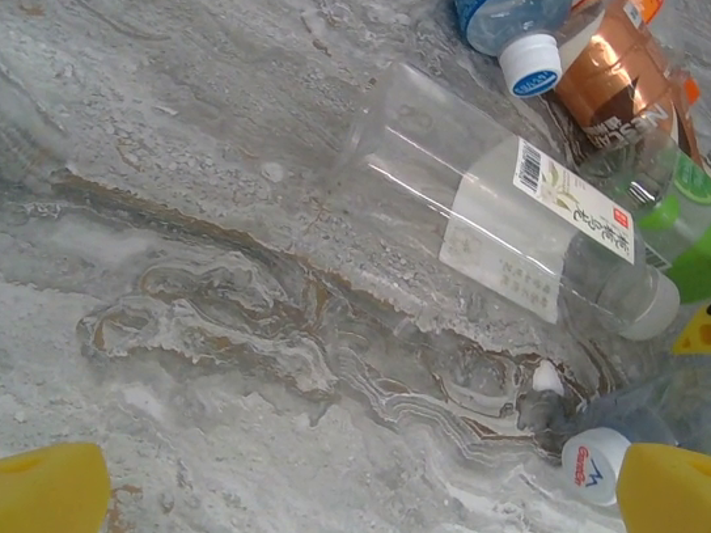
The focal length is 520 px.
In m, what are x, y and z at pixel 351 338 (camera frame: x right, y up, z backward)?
(-0.002, -0.033, -0.234)

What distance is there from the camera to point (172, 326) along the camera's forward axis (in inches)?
8.04

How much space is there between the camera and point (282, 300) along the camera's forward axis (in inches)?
8.90

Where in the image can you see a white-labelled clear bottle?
[506, 214]

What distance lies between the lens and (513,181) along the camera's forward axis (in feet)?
0.77

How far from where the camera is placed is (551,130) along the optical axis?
33.5 centimetres

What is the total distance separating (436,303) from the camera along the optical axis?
259 millimetres

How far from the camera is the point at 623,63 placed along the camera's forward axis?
0.29 m

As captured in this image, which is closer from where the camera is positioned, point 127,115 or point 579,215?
point 127,115

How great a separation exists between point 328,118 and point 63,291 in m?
0.15

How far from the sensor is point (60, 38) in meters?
0.22

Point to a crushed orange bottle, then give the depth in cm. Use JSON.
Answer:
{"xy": [610, 83], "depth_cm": 29.7}

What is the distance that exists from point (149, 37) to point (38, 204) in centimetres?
9.5

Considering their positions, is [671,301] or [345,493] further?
[671,301]

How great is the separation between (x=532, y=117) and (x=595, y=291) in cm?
11.7

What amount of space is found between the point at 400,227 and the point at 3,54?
7.35 inches

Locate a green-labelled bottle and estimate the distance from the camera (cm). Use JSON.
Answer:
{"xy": [709, 233], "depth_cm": 27.9}

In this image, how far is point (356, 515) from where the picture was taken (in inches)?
8.33

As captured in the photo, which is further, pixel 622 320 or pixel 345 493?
pixel 622 320

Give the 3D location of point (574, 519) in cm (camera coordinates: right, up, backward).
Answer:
(11.1, -12.8, -25.5)
